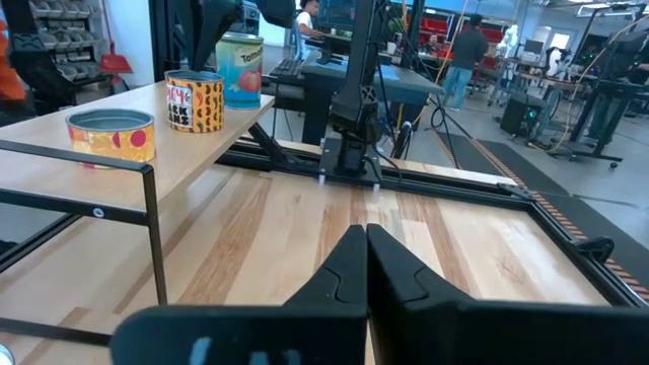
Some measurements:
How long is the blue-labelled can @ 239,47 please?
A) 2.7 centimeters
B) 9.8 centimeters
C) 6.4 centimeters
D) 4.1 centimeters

B

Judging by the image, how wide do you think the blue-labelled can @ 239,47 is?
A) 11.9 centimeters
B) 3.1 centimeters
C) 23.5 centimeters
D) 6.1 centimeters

D

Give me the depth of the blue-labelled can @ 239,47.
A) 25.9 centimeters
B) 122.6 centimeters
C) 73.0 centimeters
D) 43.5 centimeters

D

